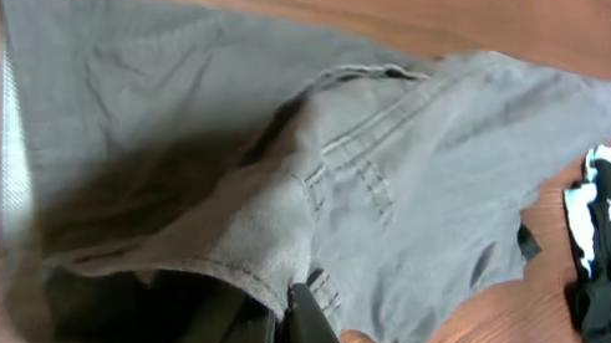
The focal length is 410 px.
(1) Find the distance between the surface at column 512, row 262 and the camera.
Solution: 55.7 centimetres
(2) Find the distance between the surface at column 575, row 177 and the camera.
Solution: 73.6 centimetres
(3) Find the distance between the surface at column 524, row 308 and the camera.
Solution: 60.7 centimetres
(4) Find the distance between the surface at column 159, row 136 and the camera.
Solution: 28.8 centimetres
